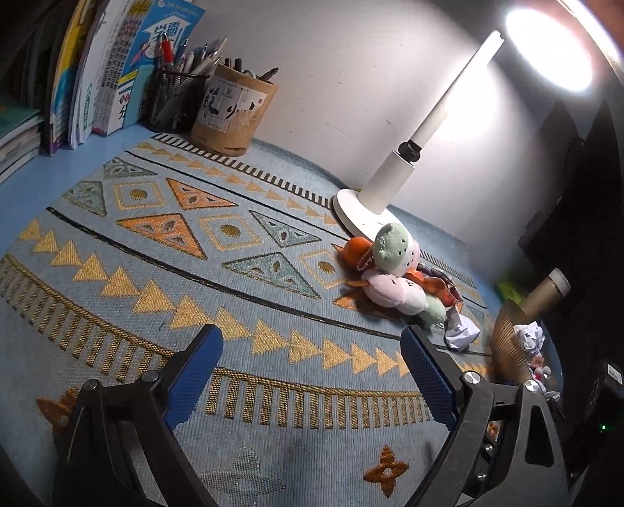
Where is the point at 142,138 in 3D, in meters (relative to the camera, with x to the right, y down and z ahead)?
(-0.229, -0.167, 0.237)

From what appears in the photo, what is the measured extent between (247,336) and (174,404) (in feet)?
0.298

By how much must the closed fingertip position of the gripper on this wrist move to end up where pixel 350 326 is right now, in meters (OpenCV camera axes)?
(0.035, 0.023, 0.070)

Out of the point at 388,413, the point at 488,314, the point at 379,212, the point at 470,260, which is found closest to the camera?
the point at 388,413

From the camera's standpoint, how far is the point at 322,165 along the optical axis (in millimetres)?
404

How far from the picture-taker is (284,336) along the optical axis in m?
0.163

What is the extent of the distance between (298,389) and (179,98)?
1.266ft

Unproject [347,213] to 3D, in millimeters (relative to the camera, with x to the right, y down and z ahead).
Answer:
(52, -63, 318)

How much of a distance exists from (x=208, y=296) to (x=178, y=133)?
0.290 meters

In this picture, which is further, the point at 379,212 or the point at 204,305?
the point at 379,212

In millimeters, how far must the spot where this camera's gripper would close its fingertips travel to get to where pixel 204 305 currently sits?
72

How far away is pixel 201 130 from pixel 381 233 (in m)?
0.270

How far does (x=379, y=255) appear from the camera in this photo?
8.64 inches

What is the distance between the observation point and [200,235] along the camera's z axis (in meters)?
0.187

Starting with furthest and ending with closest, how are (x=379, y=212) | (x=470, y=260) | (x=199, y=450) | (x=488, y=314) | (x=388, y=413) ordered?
(x=470, y=260)
(x=488, y=314)
(x=379, y=212)
(x=388, y=413)
(x=199, y=450)

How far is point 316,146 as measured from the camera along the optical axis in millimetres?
380

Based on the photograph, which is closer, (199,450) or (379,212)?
(199,450)

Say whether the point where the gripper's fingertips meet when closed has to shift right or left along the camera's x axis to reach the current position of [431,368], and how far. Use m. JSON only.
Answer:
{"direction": "right", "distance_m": 0.047}

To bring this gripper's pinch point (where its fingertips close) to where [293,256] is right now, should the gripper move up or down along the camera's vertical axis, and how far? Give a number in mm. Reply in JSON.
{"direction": "up", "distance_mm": 39}

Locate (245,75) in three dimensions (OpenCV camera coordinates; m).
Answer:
(-0.079, -0.230, 0.226)

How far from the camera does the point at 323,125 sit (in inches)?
14.00

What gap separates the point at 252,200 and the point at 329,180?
196mm

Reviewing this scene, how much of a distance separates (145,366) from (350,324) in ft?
0.534

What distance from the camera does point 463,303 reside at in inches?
14.63

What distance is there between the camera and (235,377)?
12.5 cm

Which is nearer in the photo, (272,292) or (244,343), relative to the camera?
(244,343)

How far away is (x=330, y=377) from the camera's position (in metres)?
0.156
